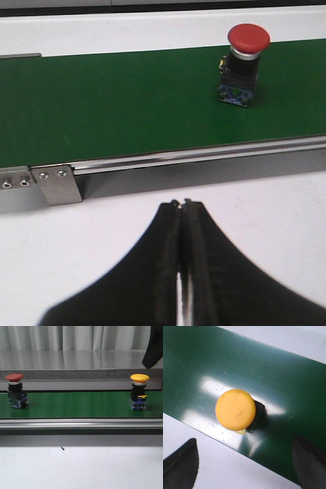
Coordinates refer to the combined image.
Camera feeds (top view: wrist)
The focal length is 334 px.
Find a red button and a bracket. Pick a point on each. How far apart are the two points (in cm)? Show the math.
Red button: pixel (244, 63), depth: about 31.5 cm
Bracket: pixel (58, 185), depth: about 32.2 cm
Offset across the image: about 21.1 cm
Depth offset = 32.2 - 31.5 = 0.7 cm
Total distance = sqrt(offset across the image^2 + depth offset^2) = sqrt(21.1^2 + 0.7^2) = 21.1 cm
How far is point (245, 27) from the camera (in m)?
0.31
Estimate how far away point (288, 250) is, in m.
0.34
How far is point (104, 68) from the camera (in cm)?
37.9
